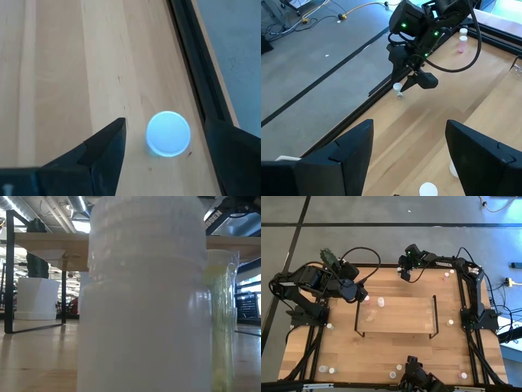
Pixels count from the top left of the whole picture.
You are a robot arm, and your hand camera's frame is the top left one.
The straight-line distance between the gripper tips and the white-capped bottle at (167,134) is 0.4 centimetres.
